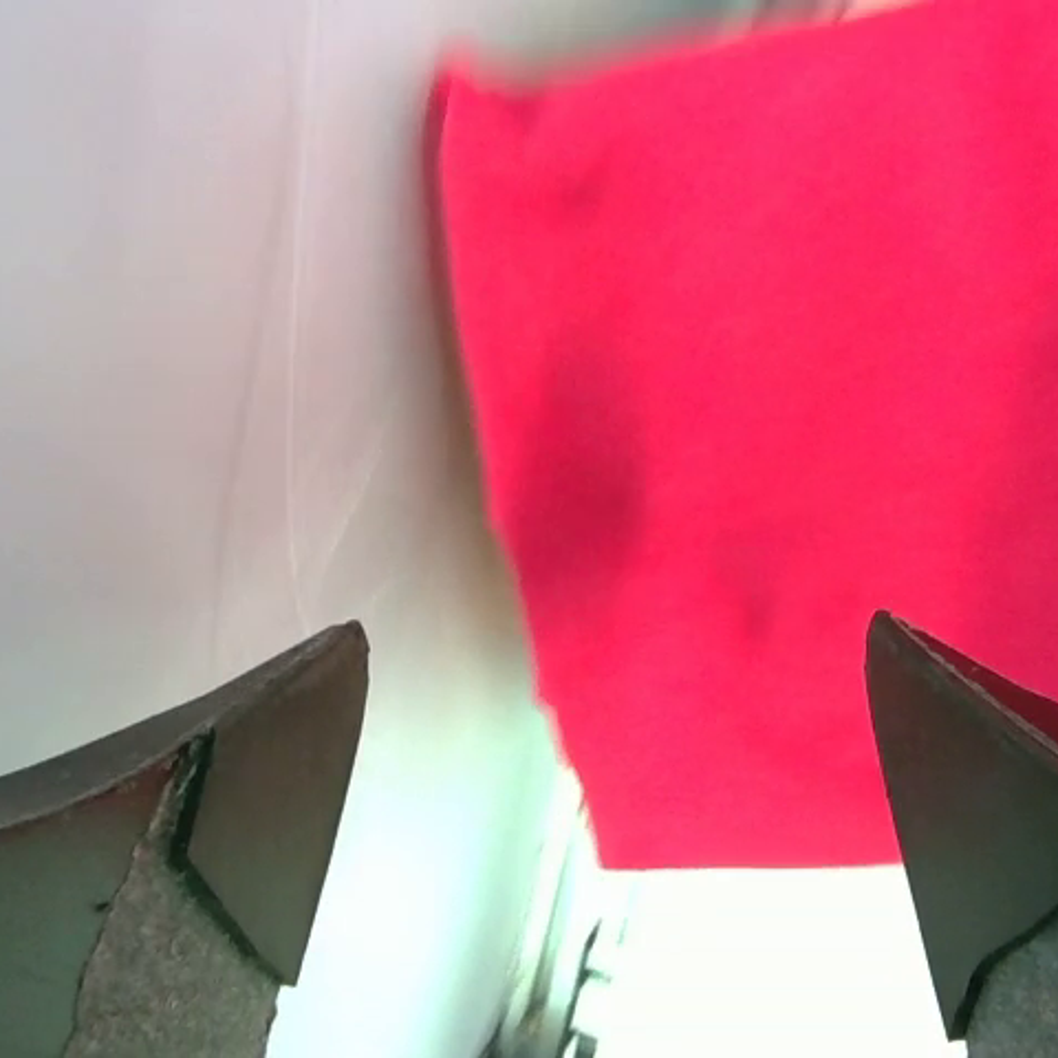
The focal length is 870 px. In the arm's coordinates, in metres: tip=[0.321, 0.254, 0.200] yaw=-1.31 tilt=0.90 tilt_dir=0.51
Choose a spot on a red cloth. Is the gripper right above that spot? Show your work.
Red cloth: at (911, 314)
Where the gripper would land: (716, 593)
Error right in the picture ≈ 0.051 m
Error up in the picture ≈ 0.070 m
Picture right, in the arm's axes = (cos(yaw), sin(yaw)) = (cos(-1.31), sin(-1.31)) = (0.258, -0.966)
Picture up, in the arm's axes = (-sin(yaw), cos(yaw)) = (0.966, 0.258)
Move = error right × picture right + error up × picture up = 0.051 × (0.258, -0.966) + 0.070 × (0.966, 0.258) = (0.081, -0.031) m
New position = tip + move = (0.321, 0.254) + (0.081, -0.031) = (0.402, 0.223) m
Distance to move = √(0.081² + (-0.031)²) = 0.087 m
Lined up (within 0.02 m)? 0.087 ≥ 0.02, so no
